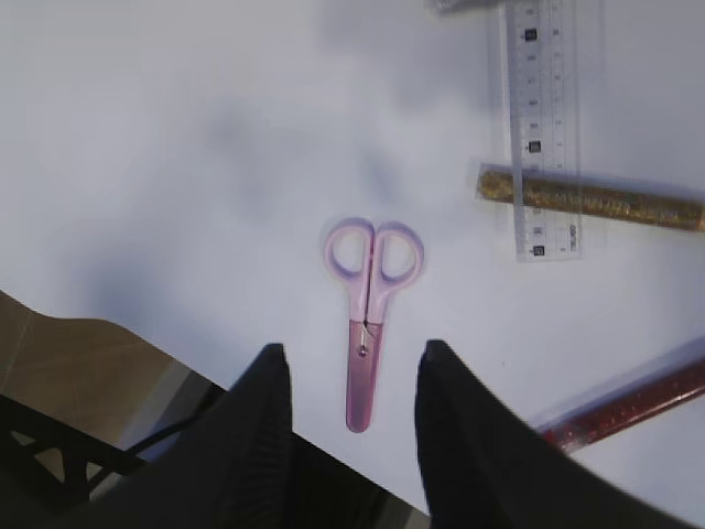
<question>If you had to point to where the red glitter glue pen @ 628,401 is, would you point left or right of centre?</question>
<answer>Right.</answer>
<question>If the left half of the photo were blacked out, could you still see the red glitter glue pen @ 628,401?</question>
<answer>Yes.</answer>
